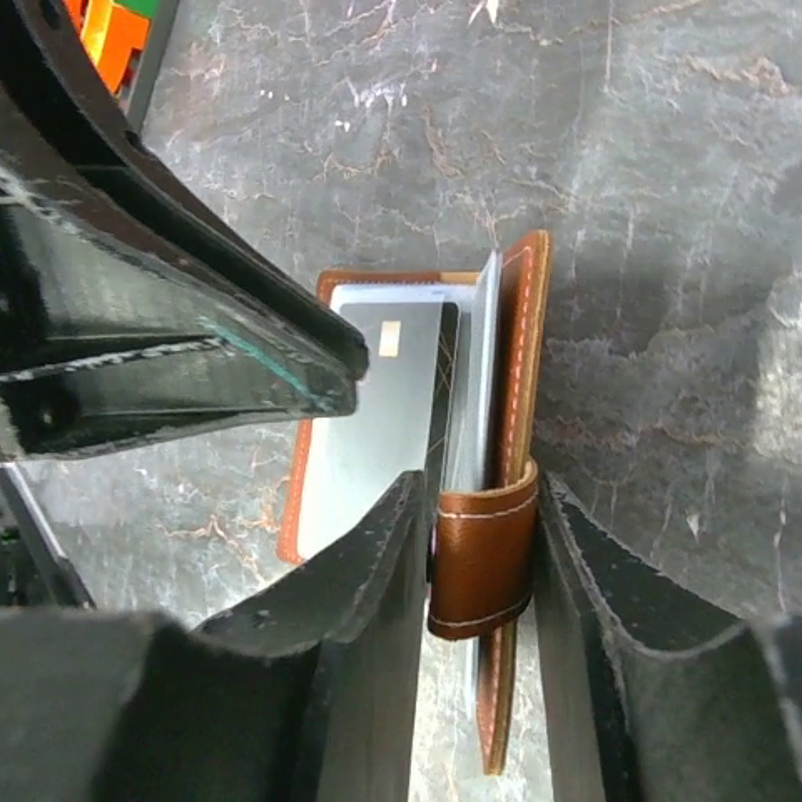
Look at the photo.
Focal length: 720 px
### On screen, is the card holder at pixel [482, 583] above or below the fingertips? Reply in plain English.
In the photo, the card holder at pixel [482, 583] is below the fingertips.

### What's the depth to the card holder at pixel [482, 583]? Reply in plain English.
In camera coordinates, the card holder at pixel [482, 583] has a depth of 5 inches.

